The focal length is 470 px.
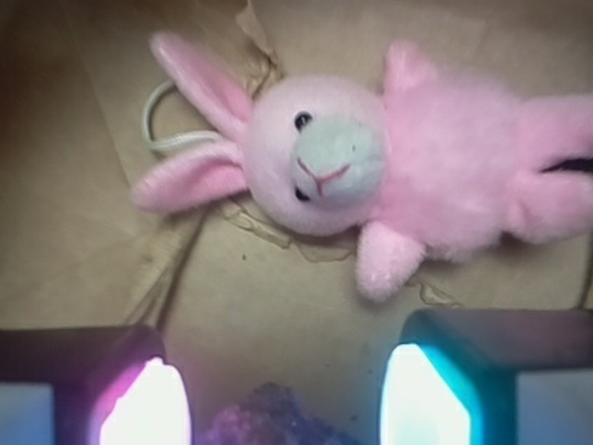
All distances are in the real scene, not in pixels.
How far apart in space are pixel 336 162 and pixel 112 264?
0.07 metres

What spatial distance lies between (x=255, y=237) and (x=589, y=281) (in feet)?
0.28

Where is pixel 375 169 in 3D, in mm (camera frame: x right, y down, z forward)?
(16, -10, 93)

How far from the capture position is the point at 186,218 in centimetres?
12.2

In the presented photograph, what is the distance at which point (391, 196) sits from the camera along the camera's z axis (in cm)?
9.8

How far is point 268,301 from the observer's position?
12.6 centimetres

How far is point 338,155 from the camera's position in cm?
8.9

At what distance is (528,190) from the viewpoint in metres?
0.10

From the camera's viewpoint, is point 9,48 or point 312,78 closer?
point 312,78

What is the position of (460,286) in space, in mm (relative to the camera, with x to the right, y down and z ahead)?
(42, 16, 122)

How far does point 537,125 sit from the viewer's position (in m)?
0.10

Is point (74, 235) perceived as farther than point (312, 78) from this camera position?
Yes

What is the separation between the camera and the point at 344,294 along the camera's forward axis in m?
0.12

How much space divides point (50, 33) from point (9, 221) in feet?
0.19

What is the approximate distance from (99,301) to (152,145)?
45 millimetres

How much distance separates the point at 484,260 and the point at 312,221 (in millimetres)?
48

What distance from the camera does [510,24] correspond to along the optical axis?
0.12 m

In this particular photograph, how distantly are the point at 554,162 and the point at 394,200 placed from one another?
3.3cm

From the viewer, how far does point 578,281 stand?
11.9cm

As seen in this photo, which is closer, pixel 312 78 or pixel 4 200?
pixel 312 78

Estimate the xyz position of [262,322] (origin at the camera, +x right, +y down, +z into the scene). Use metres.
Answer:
(-0.009, 0.026, 0.125)
